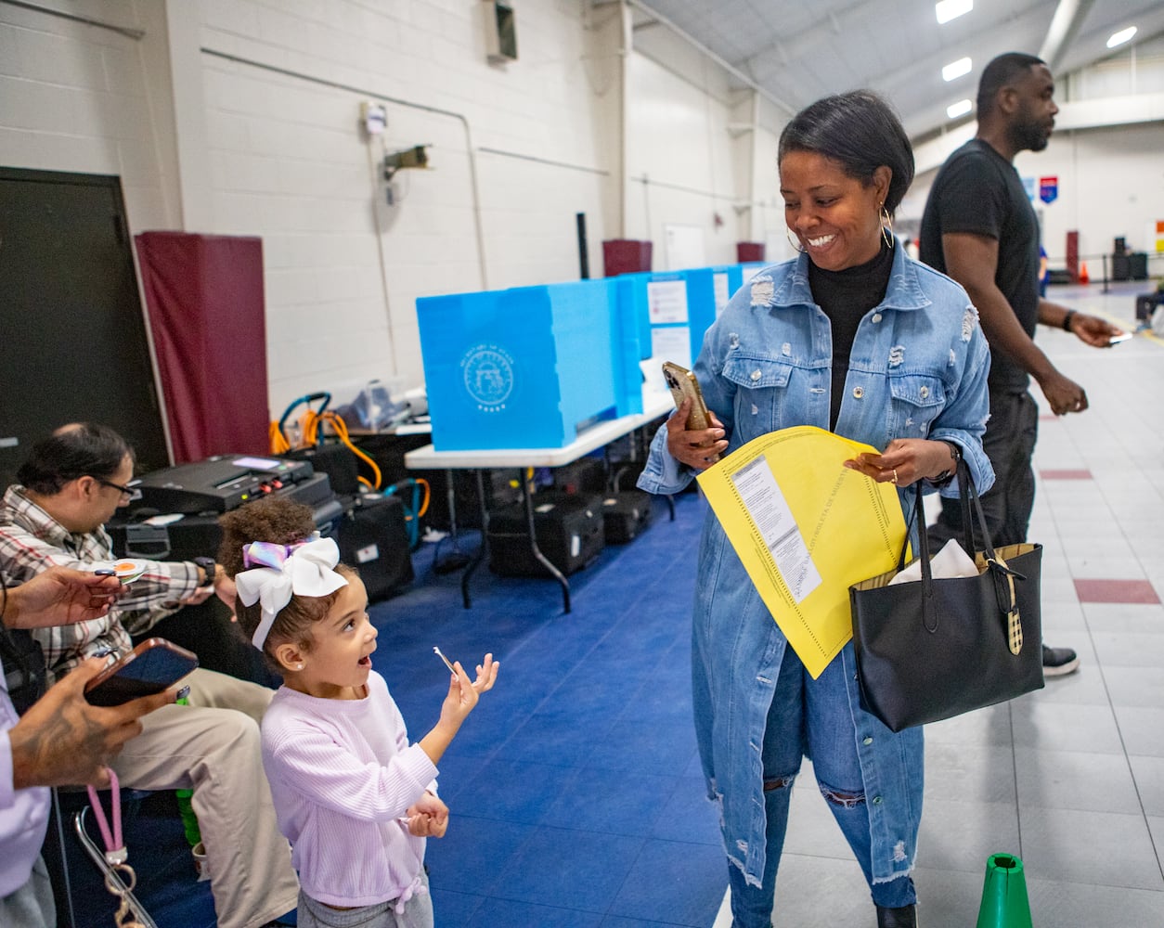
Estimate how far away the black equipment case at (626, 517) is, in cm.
481.2
